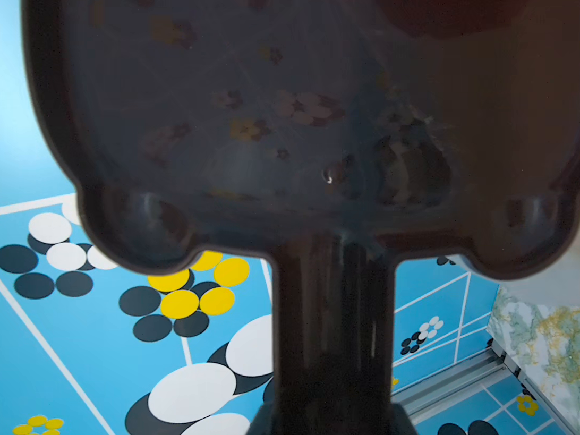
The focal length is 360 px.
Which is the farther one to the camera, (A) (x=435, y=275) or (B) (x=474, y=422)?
(B) (x=474, y=422)

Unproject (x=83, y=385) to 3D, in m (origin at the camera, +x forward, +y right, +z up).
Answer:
(0.357, -0.190, -0.147)

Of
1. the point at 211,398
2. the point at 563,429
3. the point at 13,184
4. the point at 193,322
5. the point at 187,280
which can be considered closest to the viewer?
the point at 13,184

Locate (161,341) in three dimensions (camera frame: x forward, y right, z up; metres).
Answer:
(0.364, -0.122, -0.113)

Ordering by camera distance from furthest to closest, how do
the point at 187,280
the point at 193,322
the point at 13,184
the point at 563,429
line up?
the point at 563,429, the point at 193,322, the point at 187,280, the point at 13,184

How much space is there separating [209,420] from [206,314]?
0.160m

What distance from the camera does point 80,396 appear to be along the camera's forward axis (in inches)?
14.31

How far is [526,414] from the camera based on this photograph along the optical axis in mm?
535

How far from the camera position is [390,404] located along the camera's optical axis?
0.271 feet

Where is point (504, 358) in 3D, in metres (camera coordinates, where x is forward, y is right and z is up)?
(0.564, 0.363, -0.222)

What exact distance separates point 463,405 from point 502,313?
166mm

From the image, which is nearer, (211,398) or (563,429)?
(211,398)

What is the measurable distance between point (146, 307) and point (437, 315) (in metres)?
0.384

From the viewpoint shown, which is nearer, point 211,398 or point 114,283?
point 114,283

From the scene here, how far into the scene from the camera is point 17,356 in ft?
1.057

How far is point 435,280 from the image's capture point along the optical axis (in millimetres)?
460

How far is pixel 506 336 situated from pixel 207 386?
17.11 inches

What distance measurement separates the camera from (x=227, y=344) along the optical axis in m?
0.396

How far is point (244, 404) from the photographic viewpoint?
455 millimetres

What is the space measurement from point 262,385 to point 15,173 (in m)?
0.328

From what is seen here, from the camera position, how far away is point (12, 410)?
1.137ft

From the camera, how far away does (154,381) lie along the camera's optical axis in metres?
0.386
